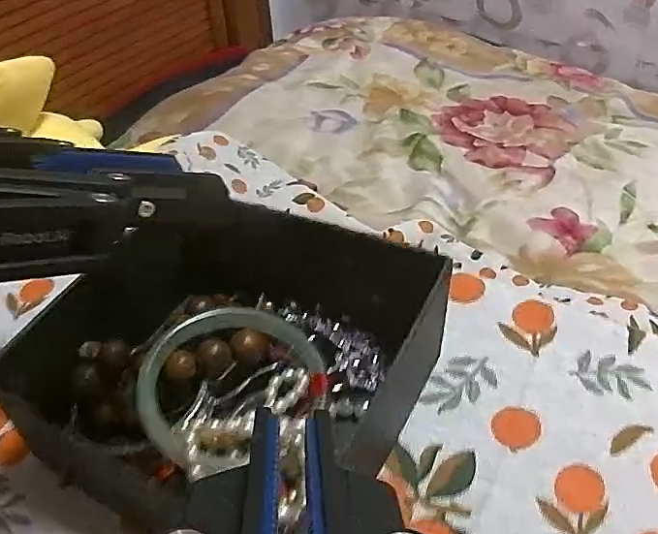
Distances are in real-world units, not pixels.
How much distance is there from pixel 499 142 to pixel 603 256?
326 mm

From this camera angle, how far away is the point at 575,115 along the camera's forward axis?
104.5 cm

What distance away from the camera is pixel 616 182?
0.874 metres

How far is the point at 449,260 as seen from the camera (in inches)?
8.50

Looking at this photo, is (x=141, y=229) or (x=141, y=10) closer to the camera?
(x=141, y=229)

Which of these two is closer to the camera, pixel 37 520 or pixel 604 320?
pixel 37 520

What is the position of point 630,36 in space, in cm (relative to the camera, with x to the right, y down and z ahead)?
(98.5, -74.6, 165.9)

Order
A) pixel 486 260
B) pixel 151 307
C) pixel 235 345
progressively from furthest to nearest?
pixel 486 260 > pixel 151 307 > pixel 235 345

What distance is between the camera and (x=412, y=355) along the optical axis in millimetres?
198

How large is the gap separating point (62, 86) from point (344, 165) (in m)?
0.513

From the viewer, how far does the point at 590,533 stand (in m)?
0.187

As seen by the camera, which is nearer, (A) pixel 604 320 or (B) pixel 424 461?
(B) pixel 424 461

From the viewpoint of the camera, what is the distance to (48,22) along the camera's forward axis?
0.871 meters

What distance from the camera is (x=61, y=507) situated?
0.205m

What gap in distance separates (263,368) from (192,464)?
0.054 metres

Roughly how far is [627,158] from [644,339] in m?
0.797

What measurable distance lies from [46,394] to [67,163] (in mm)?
93

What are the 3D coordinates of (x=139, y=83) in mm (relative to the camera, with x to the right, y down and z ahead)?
(-372, -366, 1105)

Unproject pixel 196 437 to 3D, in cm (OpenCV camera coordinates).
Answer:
(-4.5, 5.8, 19.4)

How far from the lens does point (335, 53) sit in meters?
1.192

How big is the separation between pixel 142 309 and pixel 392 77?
100.3 cm

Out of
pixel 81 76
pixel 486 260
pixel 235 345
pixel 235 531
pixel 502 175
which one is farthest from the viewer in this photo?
pixel 81 76

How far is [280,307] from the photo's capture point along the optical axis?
26.7 cm
